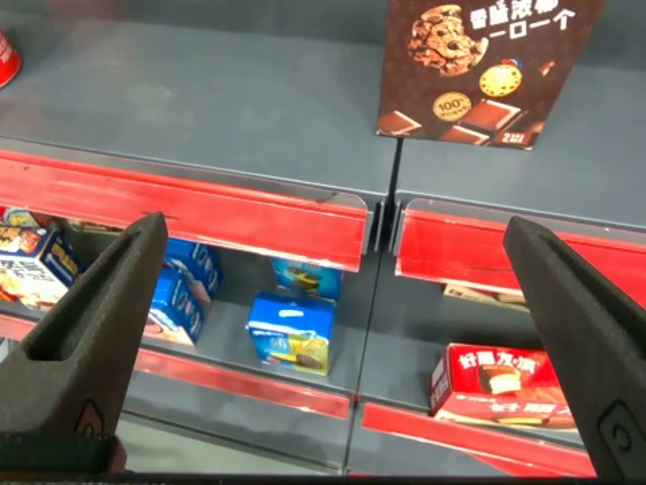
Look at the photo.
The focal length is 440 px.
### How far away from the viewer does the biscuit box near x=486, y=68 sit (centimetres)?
22.1 cm from the camera.

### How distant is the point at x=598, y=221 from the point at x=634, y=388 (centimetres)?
Estimated: 18.5 cm.

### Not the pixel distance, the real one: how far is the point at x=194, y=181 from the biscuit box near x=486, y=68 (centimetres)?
Around 17.2 cm, point to point.

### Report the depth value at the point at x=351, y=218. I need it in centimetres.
Its depth is about 24.9 cm.

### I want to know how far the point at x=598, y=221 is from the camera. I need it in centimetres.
The depth is 23.3 cm.

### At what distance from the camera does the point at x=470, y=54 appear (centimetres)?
21.7 cm, roughly.

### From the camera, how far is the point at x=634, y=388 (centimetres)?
It's 7.5 cm away.

